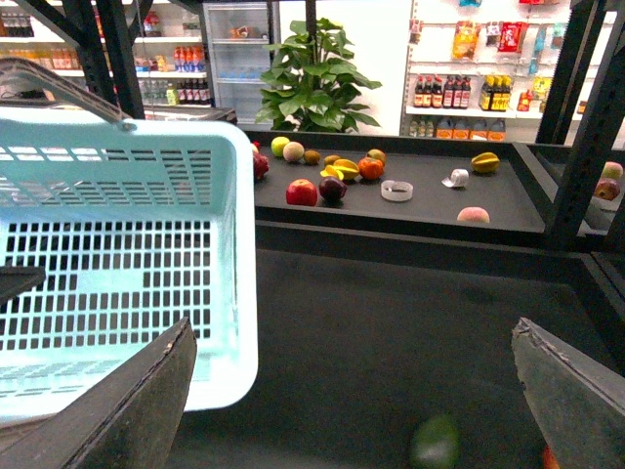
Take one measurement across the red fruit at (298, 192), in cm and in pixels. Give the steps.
True size ≈ 8.9 cm
Endpoints: (286, 192), (316, 192)
Size in the image = 316 - 286 = 30 px
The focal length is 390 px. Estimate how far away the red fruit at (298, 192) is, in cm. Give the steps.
Depth = focal length · true size / size in the image = 390 · 8.9 / 30 = 115.7 cm
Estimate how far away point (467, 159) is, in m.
1.482
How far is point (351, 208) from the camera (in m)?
1.145
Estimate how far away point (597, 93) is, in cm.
68.4
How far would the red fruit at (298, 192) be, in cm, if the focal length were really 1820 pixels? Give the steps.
Depth = focal length · true size / size in the image = 1820 · 8.9 / 30 = 539.9 cm
